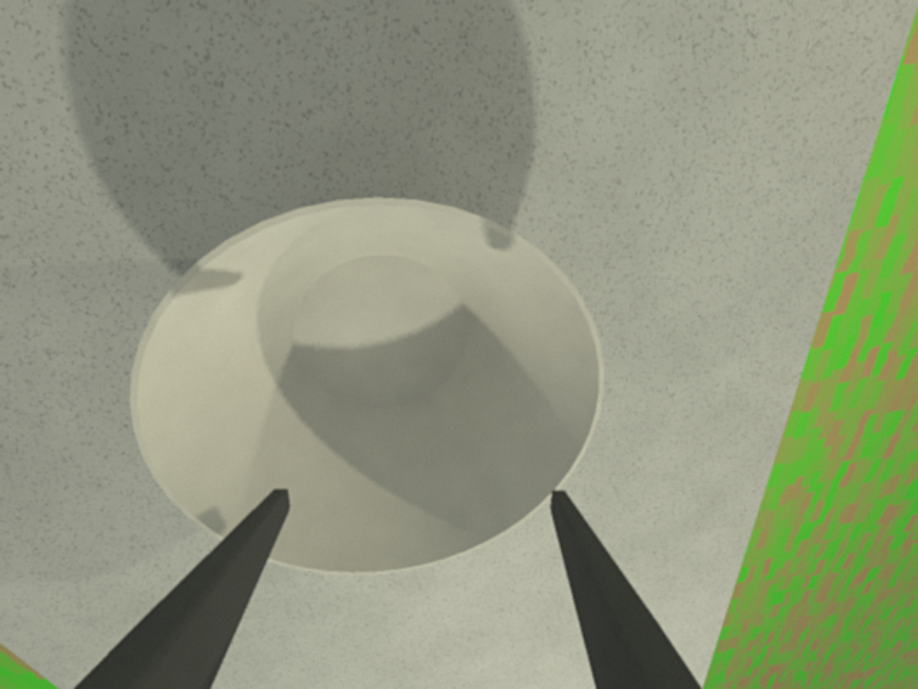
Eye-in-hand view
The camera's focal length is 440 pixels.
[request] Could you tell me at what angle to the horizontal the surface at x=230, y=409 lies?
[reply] 62 degrees
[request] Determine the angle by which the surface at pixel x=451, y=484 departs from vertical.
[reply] 27 degrees
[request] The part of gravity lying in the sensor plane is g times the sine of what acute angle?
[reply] 31 degrees
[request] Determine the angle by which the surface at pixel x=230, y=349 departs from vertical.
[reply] 28 degrees
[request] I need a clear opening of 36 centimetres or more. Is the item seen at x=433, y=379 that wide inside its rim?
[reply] no
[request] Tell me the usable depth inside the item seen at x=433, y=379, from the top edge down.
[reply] 8 centimetres
